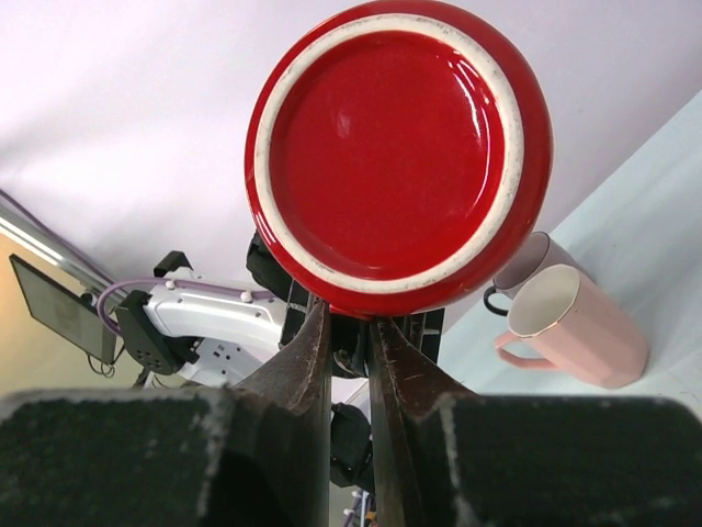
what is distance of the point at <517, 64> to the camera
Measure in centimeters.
Depth: 10.3 cm.
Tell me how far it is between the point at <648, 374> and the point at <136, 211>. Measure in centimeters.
Around 83.3 cm, point to point.
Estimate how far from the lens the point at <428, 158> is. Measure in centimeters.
That's 11.2 cm.
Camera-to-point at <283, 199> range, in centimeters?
Depth: 11.8 cm.
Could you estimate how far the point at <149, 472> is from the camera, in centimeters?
I'd estimate 3.1 cm.
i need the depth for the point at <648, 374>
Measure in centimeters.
Looks like 38.8 cm.
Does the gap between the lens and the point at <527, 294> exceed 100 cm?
No.
